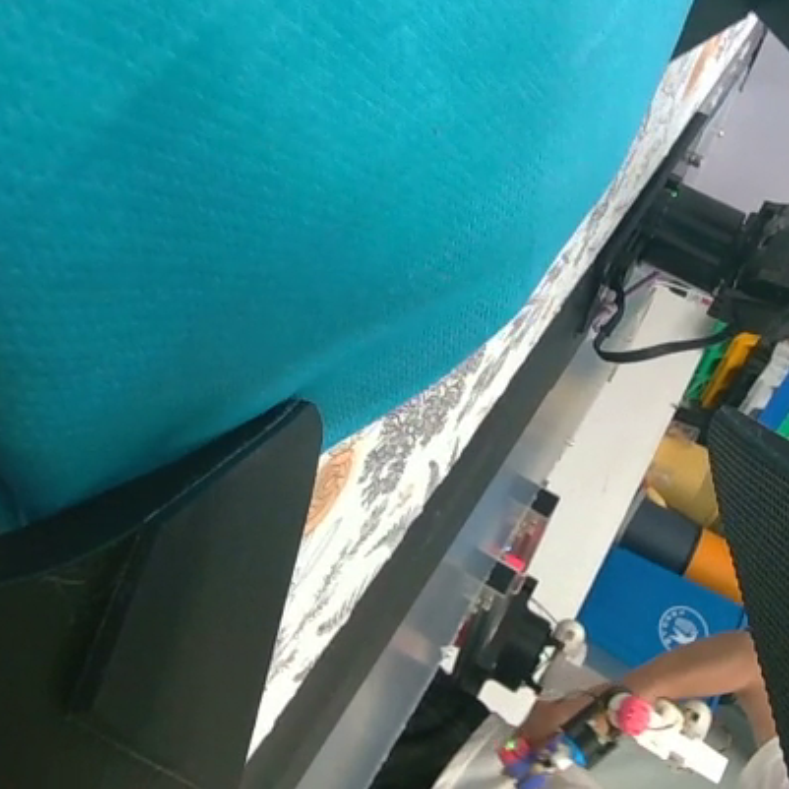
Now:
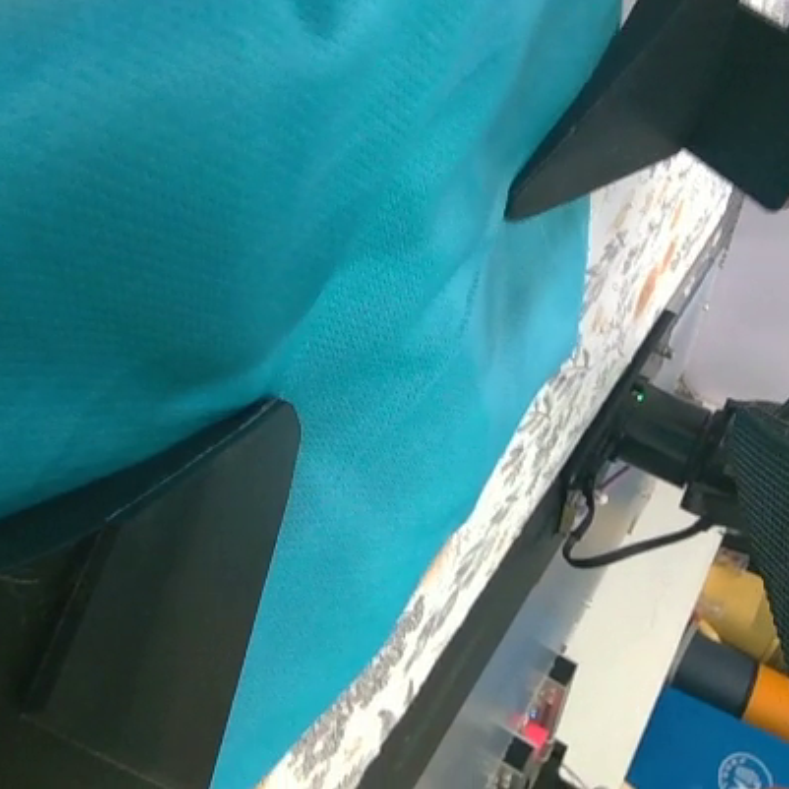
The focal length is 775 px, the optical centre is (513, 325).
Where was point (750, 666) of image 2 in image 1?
[693, 530]
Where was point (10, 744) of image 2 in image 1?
on the gripper
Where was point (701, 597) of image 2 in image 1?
[651, 465]
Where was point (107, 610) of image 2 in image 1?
on the gripper
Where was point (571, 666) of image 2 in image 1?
[553, 498]
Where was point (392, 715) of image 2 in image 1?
[438, 472]
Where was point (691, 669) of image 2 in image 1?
[638, 532]
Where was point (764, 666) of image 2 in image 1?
[706, 530]
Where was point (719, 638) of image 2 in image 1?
[665, 504]
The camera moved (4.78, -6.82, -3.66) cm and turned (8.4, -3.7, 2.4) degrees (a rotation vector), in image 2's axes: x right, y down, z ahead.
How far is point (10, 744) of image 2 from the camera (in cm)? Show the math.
In image 1: it moves with the camera, so can't triangulate
Depth by eye ≈ 6.9 cm
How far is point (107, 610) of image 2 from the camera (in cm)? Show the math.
In image 1: it moves with the camera, so can't triangulate
Depth by eye ≈ 8.3 cm
